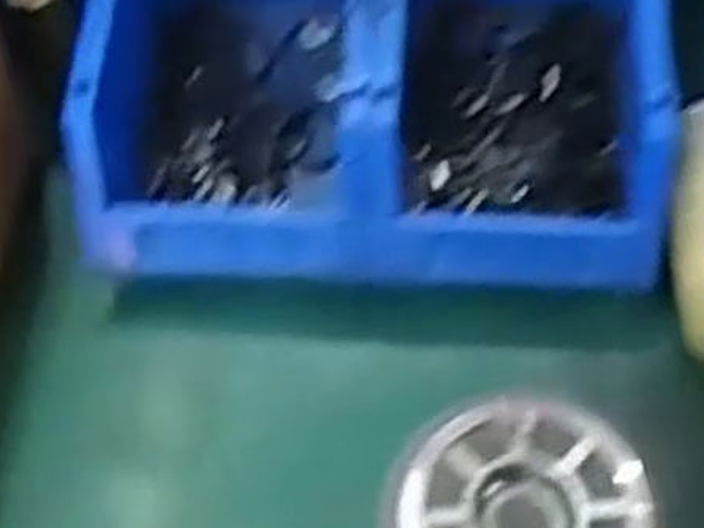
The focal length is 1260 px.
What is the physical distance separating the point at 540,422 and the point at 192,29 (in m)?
0.25

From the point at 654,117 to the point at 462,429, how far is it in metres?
0.14

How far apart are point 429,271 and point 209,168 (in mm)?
112

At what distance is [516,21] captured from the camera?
547mm

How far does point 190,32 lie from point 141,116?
0.151 feet

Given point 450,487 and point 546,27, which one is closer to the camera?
point 450,487

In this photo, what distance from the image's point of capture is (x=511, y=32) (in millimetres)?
545

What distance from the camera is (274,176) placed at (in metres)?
0.52

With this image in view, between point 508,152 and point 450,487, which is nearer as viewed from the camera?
point 450,487

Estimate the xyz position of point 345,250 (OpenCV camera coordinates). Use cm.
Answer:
(-0.2, -0.5, 46.9)

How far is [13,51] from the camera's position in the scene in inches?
20.09

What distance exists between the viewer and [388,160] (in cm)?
45.3

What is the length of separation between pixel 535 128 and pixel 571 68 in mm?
30

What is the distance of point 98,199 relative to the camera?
46.9 centimetres

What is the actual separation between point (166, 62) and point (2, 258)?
106 mm

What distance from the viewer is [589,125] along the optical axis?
522 mm

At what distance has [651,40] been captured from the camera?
18.05 inches

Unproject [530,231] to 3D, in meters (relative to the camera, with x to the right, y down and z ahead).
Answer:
(0.065, -0.012, 0.456)

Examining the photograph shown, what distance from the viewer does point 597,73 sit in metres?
0.52

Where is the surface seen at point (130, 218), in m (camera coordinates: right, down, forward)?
(-0.082, -0.016, 0.476)
